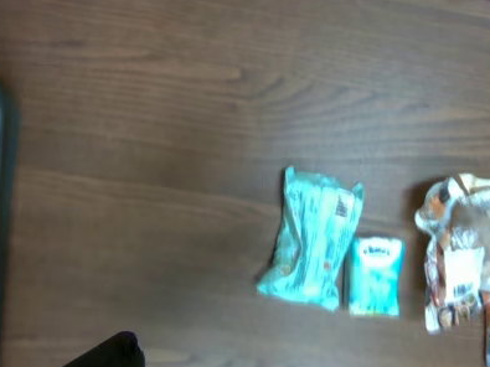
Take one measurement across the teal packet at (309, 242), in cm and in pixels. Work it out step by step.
True size ~ 12.1 cm
Opposite edges: (296, 301), (326, 176)
Size in the image = sqrt((326 - 296)**2 + (301 - 176)**2) = 129 px
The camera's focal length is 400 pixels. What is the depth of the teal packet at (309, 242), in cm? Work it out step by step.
Depth = focal length * true size / size in the image = 400 * 12.1 / 129 = 37.5 cm
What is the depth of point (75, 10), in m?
0.366
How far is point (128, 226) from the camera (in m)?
0.388
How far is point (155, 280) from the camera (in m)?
0.395
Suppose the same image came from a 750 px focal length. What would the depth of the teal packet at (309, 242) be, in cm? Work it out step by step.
Depth = focal length * true size / size in the image = 750 * 12.1 / 129 = 70.3 cm
